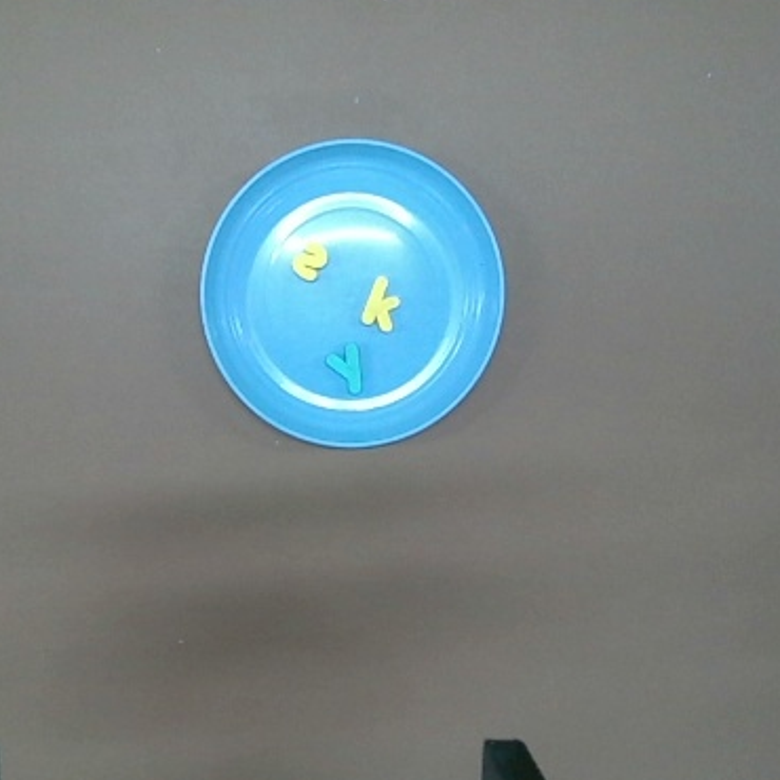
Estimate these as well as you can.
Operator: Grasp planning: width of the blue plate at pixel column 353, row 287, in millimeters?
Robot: Approx. 197 mm.
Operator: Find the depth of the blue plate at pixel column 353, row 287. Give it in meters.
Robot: Approx. 0.547 m.
